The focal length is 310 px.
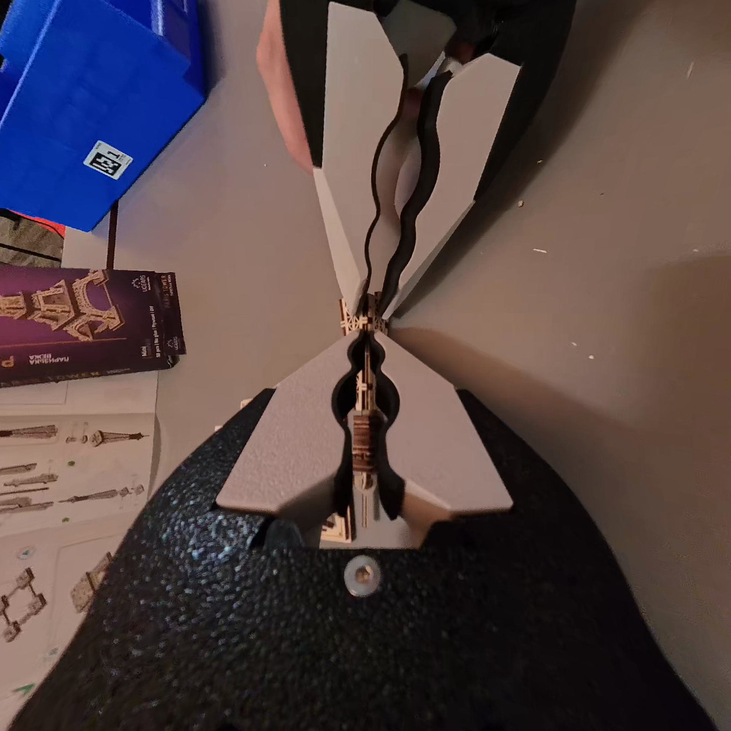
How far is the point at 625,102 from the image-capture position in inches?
4.94

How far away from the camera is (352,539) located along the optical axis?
0.525ft

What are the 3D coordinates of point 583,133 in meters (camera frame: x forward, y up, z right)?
(0.132, 0.100, 0.094)

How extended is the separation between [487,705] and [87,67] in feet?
1.436

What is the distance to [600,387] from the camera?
11.8cm

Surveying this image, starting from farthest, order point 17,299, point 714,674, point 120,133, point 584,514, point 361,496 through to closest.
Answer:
point 120,133 → point 17,299 → point 361,496 → point 714,674 → point 584,514

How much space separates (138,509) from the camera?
0.845ft

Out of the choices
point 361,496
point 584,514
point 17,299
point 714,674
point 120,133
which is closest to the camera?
point 584,514

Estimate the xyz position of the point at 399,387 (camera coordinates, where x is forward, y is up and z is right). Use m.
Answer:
(0.098, -0.007, 0.011)

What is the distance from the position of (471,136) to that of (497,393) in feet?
0.330

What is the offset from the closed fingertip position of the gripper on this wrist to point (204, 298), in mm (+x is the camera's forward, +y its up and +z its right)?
(109, 43, -137)

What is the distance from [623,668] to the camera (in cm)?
4.1

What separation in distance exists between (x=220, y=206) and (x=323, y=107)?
0.685 feet

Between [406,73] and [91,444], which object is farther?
[91,444]

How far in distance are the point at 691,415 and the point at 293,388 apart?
0.440ft

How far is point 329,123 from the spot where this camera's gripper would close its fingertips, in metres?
0.084

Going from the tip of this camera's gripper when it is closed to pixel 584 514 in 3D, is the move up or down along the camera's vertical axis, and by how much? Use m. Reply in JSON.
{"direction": "down", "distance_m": 0.045}

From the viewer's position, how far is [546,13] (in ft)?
0.318

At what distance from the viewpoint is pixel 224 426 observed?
0.084 metres

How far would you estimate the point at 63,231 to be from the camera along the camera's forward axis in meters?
2.195

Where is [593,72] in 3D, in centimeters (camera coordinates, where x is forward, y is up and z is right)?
(13.3, 12.7, 9.9)

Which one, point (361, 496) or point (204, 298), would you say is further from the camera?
point (204, 298)

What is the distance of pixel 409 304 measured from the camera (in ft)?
0.537

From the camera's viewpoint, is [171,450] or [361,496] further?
[171,450]

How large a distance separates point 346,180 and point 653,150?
12.0cm

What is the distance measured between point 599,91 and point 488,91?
6.7 centimetres

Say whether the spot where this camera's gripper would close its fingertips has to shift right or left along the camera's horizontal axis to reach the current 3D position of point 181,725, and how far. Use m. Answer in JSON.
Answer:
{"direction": "left", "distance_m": 0.022}
